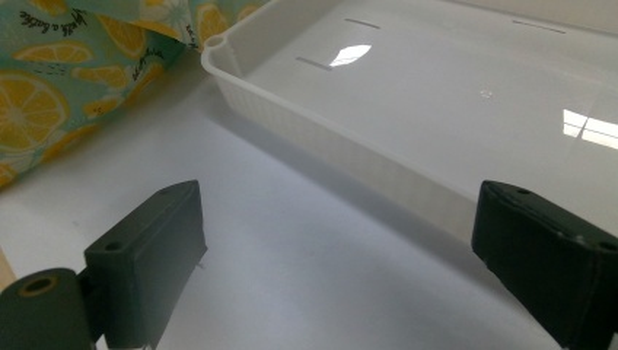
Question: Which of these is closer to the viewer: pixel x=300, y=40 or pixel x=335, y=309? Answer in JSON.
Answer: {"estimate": "pixel x=335, y=309"}

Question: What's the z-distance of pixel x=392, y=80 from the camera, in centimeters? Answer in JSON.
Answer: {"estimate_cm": 21.6}

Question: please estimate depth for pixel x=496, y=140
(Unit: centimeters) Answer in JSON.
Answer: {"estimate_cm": 17.7}

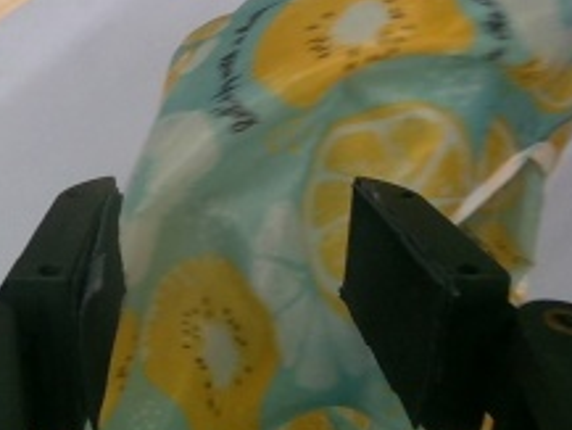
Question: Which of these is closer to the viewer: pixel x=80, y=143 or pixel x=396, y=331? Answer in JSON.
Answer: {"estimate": "pixel x=396, y=331"}

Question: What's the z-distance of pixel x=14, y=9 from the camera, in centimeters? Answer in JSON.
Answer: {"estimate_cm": 41.0}

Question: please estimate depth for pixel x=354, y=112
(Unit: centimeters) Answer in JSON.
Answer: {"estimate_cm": 13.7}

